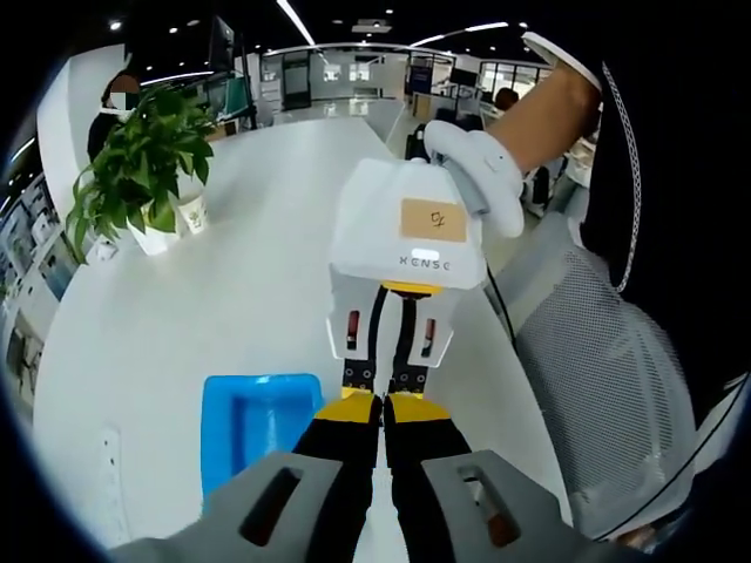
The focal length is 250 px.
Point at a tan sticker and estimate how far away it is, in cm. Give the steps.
Pixel: (433, 218)
Endpoints: (401, 217), (465, 222)
Span in the image = √((465 − 401)² + (222 − 217)²) = 64 px
Actual span ≈ 2.4 cm
Depth = focal length × actual span ÷ span in the image = 250 × 2.4 ÷ 64 = 9.4 cm
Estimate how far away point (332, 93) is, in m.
4.366
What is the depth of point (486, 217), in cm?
9.8
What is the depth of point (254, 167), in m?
0.692
